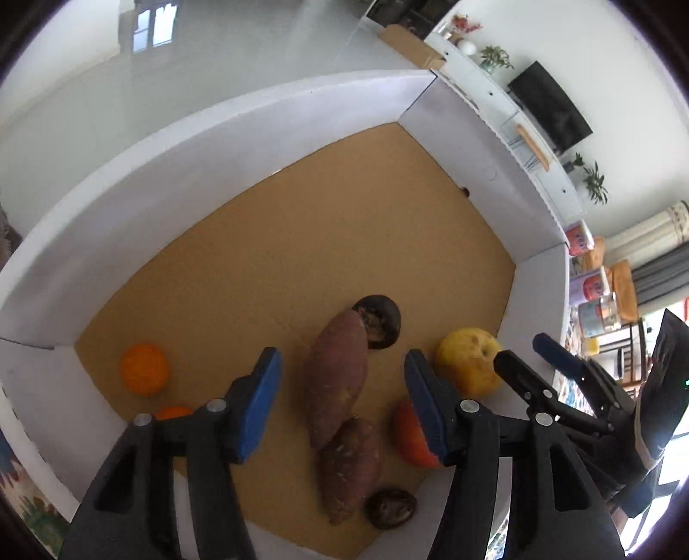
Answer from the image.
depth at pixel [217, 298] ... 158 mm
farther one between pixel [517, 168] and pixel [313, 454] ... pixel [517, 168]
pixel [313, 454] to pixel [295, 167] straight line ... 225 mm
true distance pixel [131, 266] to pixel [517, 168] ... 387 mm
